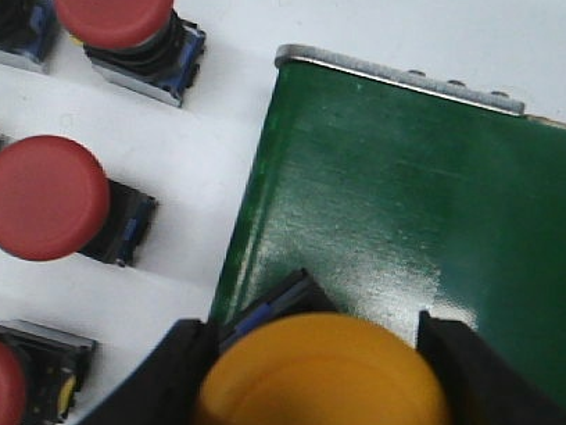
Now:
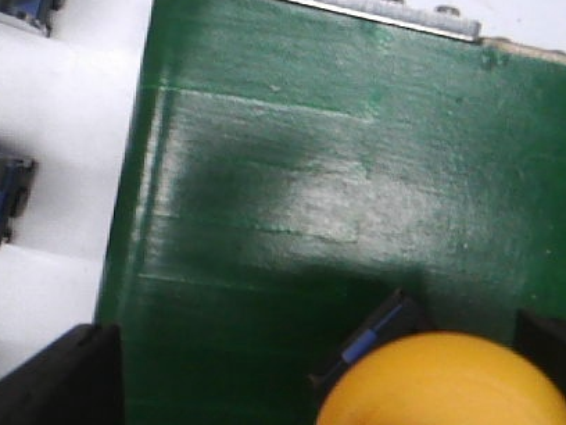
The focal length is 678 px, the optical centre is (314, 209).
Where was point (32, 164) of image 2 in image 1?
[156, 204]
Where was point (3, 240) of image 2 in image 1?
[127, 263]
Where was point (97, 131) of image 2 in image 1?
[209, 182]
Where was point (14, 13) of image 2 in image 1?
[161, 86]
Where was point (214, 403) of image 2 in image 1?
hidden
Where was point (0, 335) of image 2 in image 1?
[112, 341]
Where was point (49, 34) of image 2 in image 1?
[180, 105]
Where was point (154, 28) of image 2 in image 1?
[277, 96]
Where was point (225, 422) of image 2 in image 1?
hidden
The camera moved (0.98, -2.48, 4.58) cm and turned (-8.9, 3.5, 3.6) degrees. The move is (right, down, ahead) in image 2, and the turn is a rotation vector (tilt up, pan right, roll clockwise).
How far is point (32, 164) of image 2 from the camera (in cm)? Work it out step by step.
Match in image 1: (156, 204)
Lens distortion: small
Corrected for the turn = (156, 204) rotated by (8.9, -3.5, -3.6) degrees = (106, 108)
Shift in x = 106 - 32 = 74 px
Pixels from centre = 106 - 314 = -208 px
Depth = (focal length × move right - pixels from centre × move ahead) / shift = (678 × 0.98 - (-208) × 4.58) / 74 = (664.44 - (-952.64)) / 74 = 1617.08 / 74 = 21.9 cm
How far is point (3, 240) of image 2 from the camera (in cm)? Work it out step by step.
Match in image 1: (127, 263)
Lens distortion: small
Corrected for the turn = (127, 263) rotated by (8.9, -3.5, -3.6) degrees = (82, 171)
Shift in x = 82 - 3 = 79 px
Pixels from centre = 82 - 314 = -232 px
Depth = (focal length × move right - pixels from centre × move ahead) / shift = (678 × 0.98 - (-232) × 4.58) / 79 = (664.44 - (-1062.56)) / 79 = 1727 / 79 = 21.9 cm
